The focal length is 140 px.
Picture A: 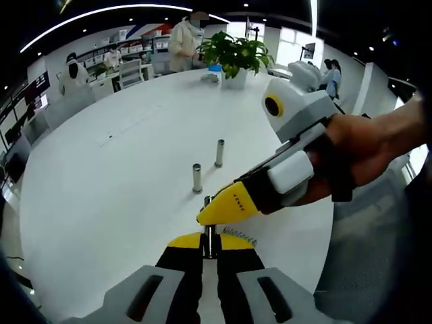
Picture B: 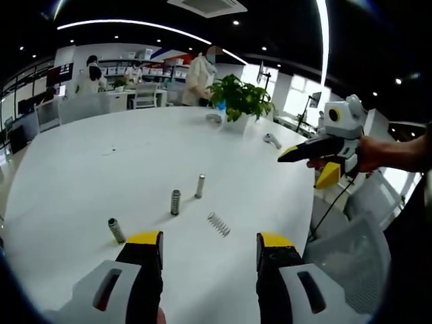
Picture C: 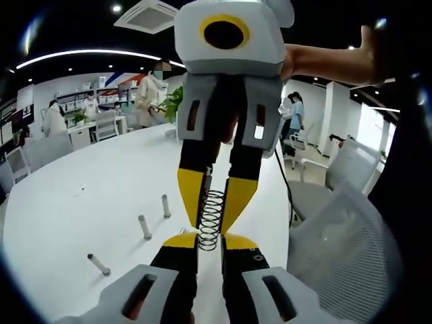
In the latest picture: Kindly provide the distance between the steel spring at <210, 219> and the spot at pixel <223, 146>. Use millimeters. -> The actual distance between the steel spring at <210, 219> and the spot at pixel <223, 146> is close to 716 millimeters.
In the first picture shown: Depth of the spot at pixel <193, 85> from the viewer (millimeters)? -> From where the picture was taken, the spot at pixel <193, 85> is about 703 millimeters away.
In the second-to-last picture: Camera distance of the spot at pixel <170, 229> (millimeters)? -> The depth at the spot at pixel <170, 229> is 230 millimeters.
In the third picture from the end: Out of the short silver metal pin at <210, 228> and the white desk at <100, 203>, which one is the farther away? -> When the short silver metal pin at <210, 228> and the white desk at <100, 203> are compared by camera distance, the farther is the white desk.
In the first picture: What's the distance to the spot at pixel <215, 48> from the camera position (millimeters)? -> The camera is separated from the spot at pixel <215, 48> by 534 millimeters.
